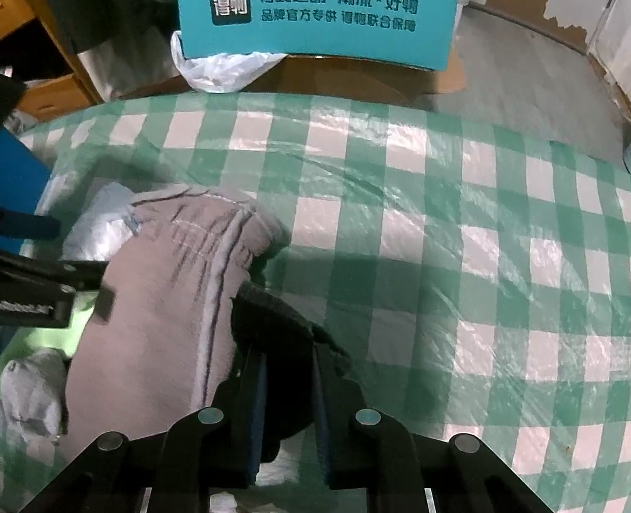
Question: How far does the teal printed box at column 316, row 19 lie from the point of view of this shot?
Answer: roughly 12.6 in

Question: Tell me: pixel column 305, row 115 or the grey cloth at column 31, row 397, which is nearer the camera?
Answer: the grey cloth at column 31, row 397

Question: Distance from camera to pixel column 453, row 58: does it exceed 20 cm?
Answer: yes

